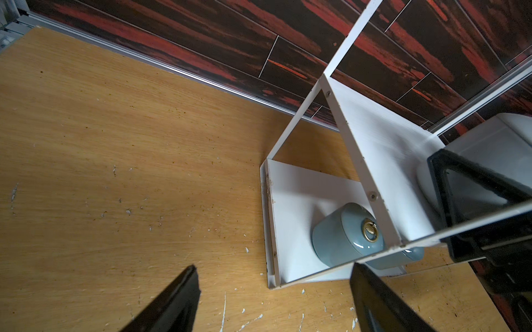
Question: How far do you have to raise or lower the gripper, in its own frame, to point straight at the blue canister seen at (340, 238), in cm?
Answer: down: 10.3 cm

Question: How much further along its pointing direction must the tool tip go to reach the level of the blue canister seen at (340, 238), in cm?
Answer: approx. 12.0 cm

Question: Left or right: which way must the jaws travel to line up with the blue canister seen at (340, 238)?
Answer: right

